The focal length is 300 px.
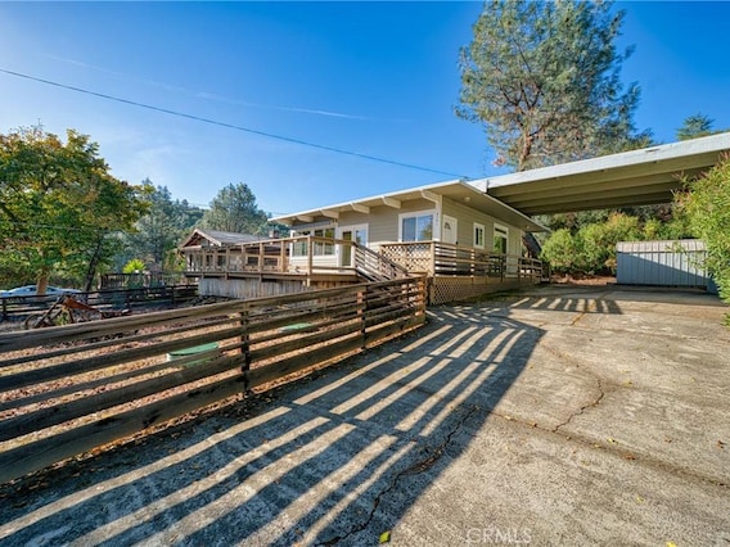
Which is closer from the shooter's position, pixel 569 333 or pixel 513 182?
pixel 569 333

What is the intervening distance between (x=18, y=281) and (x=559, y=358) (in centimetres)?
3492

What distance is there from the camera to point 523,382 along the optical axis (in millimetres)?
3601

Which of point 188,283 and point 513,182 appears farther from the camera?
point 188,283

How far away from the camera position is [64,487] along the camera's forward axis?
2.01 metres

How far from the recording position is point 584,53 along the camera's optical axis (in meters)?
16.8

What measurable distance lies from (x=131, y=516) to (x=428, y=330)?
5.08m

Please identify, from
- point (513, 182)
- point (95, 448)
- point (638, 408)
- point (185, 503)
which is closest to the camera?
point (185, 503)

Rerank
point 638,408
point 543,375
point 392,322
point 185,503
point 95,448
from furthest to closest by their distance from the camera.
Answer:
point 392,322, point 543,375, point 638,408, point 95,448, point 185,503

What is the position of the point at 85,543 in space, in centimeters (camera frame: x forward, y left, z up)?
(160, 144, -140)

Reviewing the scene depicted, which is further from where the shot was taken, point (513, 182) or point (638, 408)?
point (513, 182)

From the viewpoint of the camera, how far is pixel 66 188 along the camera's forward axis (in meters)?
16.3

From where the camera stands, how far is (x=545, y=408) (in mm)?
2950

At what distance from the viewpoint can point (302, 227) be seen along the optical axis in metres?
16.6

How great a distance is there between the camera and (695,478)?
6.52 ft

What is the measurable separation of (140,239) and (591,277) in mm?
50408

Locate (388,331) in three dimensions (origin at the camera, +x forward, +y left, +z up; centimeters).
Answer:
(543, -43, -105)

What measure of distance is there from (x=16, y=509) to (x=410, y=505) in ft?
7.63

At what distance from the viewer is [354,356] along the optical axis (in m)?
4.61

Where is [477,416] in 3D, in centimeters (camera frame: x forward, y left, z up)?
(285, -106, -135)

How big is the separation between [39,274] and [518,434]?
24.2 m

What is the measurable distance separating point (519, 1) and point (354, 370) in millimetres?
23809

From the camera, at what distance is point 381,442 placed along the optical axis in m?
2.47
